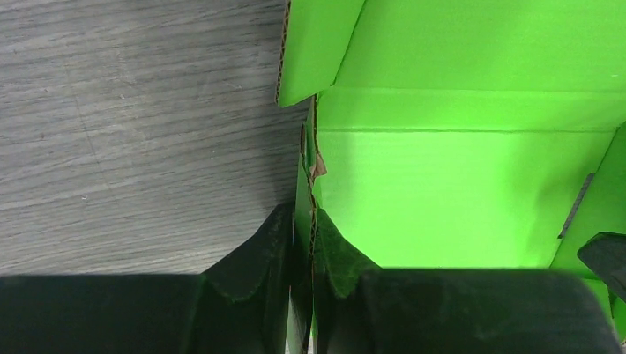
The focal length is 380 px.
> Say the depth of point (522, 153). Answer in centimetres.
14.6
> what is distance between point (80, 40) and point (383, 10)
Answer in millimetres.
89
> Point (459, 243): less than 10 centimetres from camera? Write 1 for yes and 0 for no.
0
